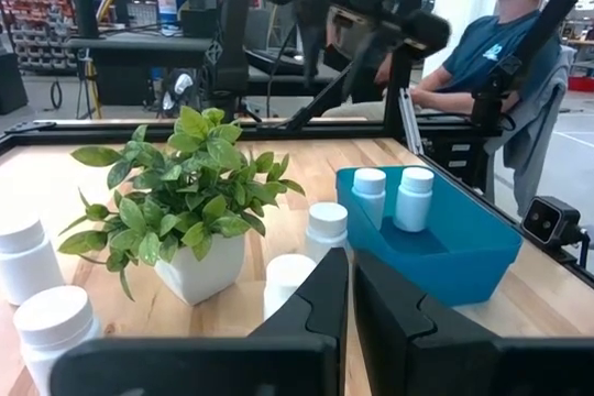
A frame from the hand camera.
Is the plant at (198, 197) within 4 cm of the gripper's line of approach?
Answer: no
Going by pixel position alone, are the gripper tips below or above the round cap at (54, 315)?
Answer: above
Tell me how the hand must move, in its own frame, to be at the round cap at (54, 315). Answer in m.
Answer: left: 0.16 m, down: 0.07 m and forward: 0.06 m
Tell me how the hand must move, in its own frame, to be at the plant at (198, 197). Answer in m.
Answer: left: 0.09 m, down: 0.03 m and forward: 0.14 m
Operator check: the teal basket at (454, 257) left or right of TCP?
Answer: right
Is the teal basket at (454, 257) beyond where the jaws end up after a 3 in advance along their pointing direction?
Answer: yes
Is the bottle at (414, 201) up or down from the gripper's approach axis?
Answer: down
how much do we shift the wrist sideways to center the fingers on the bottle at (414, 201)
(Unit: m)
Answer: right: 0.11 m
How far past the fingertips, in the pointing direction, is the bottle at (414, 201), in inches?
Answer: 12 in
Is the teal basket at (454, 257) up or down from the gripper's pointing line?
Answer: down
